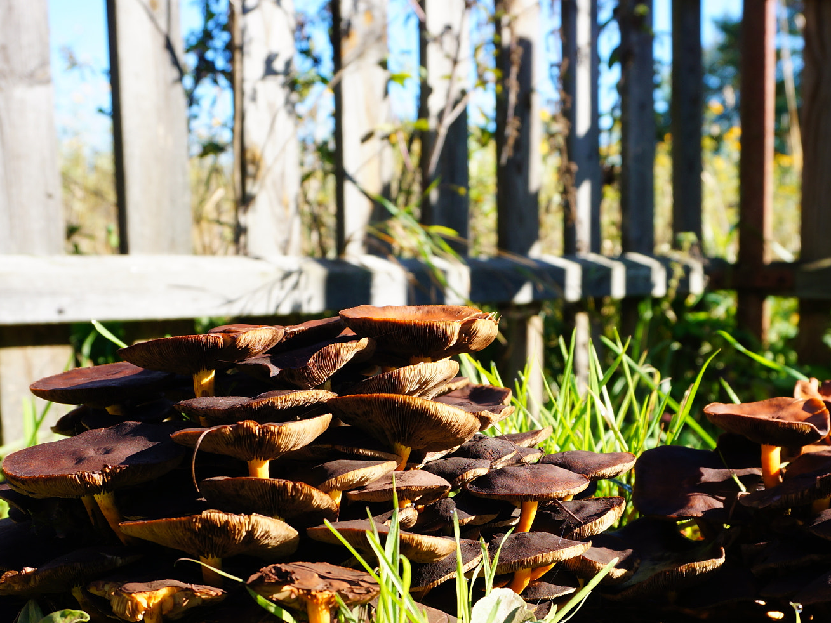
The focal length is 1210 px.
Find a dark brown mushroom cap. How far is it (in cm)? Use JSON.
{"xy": [93, 461], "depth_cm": 45.7}
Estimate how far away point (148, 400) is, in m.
0.541
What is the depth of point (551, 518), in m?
0.564
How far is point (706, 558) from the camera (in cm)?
55.5
